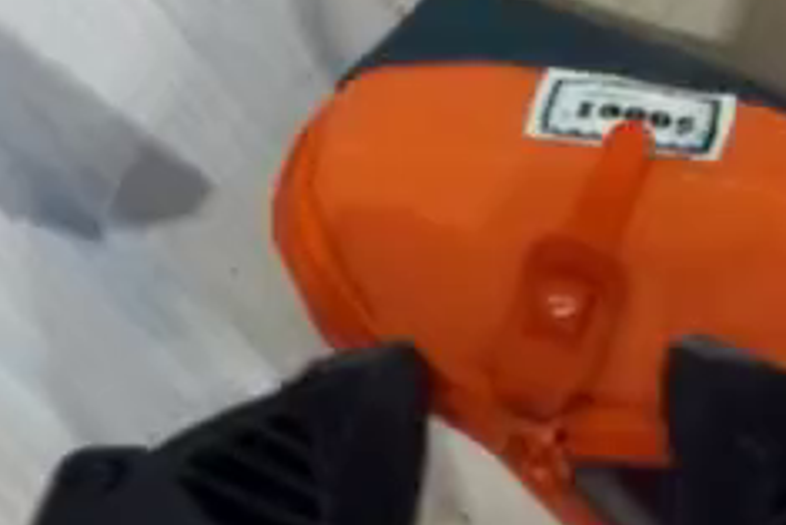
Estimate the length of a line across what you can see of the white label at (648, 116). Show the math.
Actual size: about 3.8 cm
Edges: (533, 101), (729, 127)
Size in pixels = sqrt((729 - 533)^2 + (127 - 101)^2) = 198 px
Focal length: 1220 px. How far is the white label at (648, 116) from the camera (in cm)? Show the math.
Depth = focal length * actual size / size in pixels = 1220 * 3.8 / 198 = 23.4 cm
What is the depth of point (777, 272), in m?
0.22
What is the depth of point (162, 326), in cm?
33.0
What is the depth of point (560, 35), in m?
0.25
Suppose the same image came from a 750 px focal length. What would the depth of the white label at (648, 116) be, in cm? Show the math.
Depth = focal length * actual size / size in pixels = 750 * 3.8 / 198 = 14.4 cm
